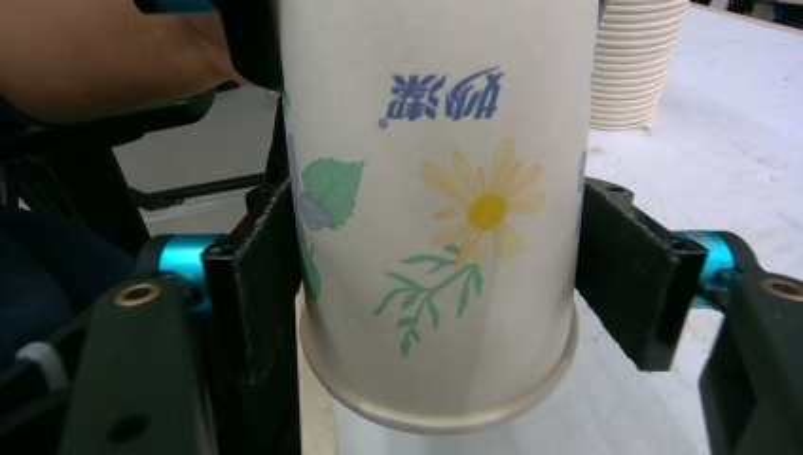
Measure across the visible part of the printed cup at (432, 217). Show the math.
True span ≈ 5.9 cm
Endpoints: (298, 217), (578, 217)
Apparent span = 578 − 298 = 280 px
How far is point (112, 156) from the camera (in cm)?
39.0
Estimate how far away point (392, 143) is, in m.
0.070
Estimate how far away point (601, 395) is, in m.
0.167
